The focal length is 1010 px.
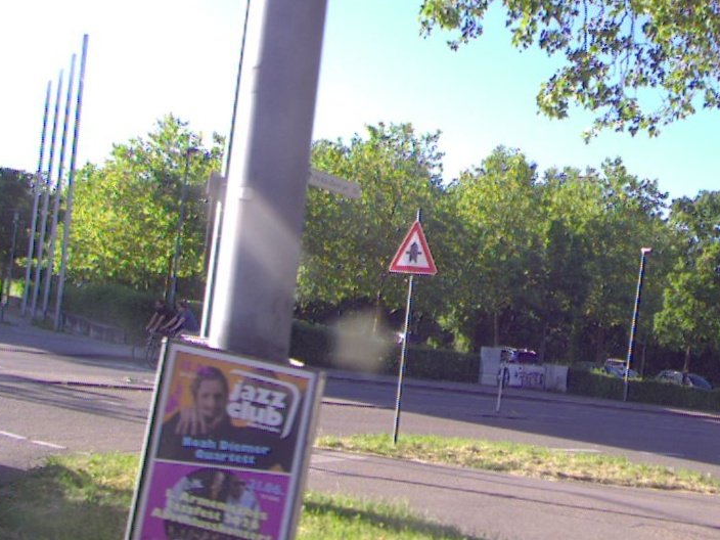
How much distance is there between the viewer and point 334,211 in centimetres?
5120

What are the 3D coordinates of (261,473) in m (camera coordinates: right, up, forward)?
(-0.37, -0.76, 3.93)

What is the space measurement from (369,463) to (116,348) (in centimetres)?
2017

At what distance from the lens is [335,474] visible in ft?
38.0

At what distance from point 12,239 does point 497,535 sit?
50.7 metres

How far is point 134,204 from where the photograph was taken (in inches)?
2624

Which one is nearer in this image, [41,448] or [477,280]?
[41,448]

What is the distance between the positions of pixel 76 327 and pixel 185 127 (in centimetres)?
3086

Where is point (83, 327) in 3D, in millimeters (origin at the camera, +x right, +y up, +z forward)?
(-9904, -2097, 38025)

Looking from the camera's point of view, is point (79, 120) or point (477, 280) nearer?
point (79, 120)

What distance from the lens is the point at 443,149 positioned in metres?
55.9

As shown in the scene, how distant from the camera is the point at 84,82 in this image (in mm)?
37366

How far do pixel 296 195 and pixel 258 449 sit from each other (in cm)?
97

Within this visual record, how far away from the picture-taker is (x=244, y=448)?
12.9 feet

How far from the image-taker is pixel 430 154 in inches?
2212

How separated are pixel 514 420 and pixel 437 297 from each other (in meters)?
26.7

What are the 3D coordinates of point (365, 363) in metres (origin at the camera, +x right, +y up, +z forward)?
(0.28, -3.32, 37.01)

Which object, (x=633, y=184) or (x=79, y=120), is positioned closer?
(x=79, y=120)

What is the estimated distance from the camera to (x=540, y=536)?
8.44m

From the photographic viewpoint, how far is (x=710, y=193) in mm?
75543

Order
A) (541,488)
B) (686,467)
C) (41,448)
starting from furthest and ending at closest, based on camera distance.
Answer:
1. (686,467)
2. (541,488)
3. (41,448)

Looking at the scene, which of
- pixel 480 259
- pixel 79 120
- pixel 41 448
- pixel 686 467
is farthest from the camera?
pixel 480 259

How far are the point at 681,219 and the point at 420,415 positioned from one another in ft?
181
